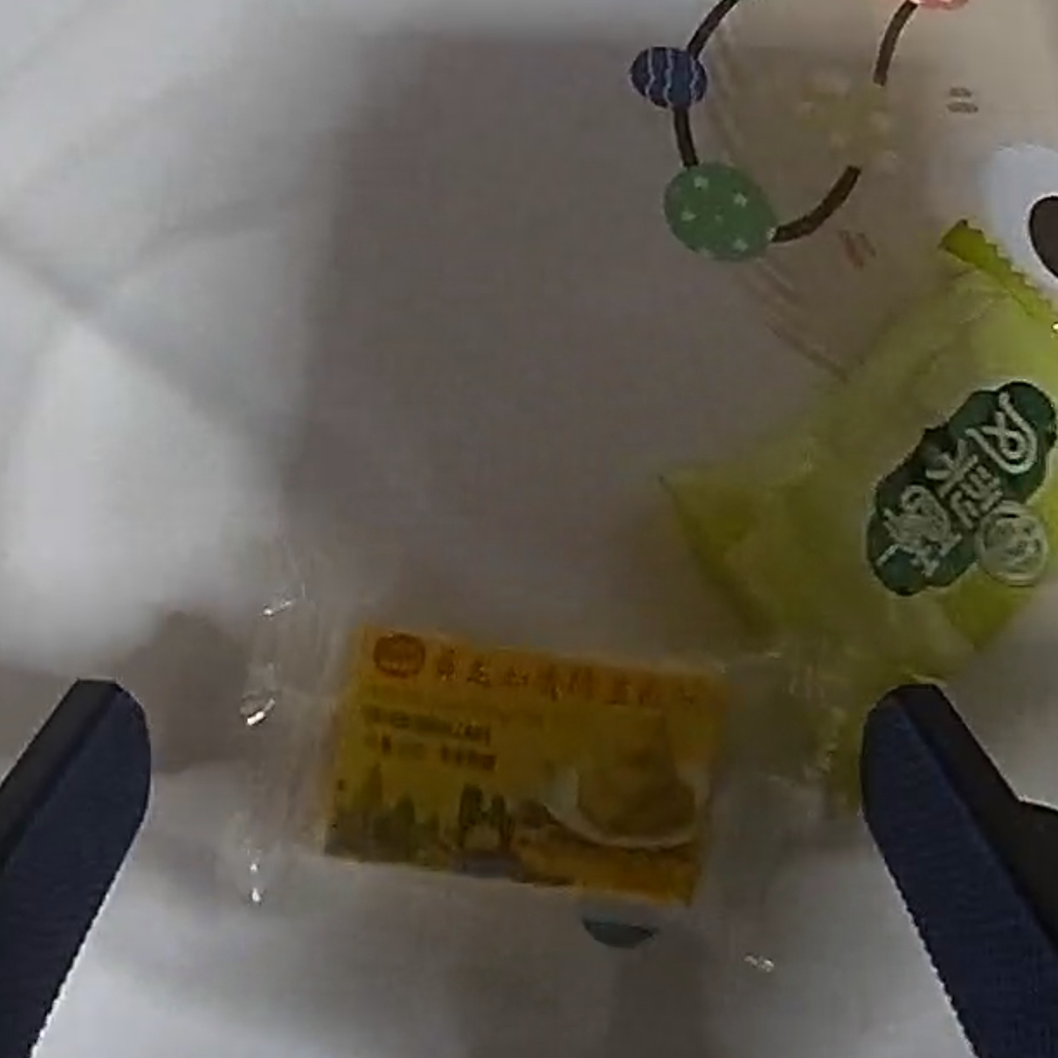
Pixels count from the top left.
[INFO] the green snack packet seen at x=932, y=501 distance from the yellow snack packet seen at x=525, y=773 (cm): 6
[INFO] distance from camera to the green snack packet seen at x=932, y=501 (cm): 13
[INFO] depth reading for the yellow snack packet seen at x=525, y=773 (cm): 11
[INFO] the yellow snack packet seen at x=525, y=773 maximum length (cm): 4
